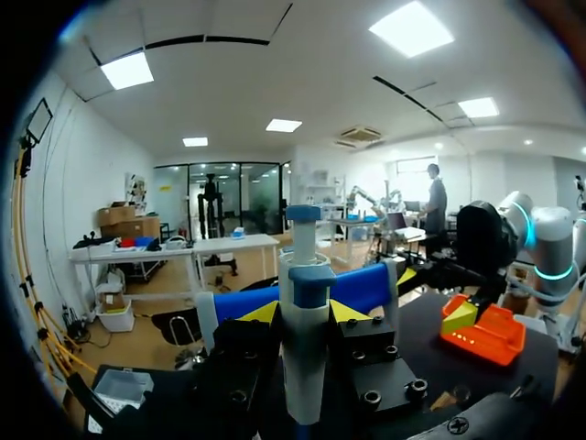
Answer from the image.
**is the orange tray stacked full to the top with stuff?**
No, it isn't.

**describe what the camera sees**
A fisheye view of a bright lab or workshop, with a gripper around a white and blue upright object in front, an orange tray on a dark table at right, and white tables and a standing person further back.

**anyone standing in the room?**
Yes, one person in the background.

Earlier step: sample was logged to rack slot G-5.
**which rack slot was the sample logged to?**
Slot G-5

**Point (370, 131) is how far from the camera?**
3.57 m

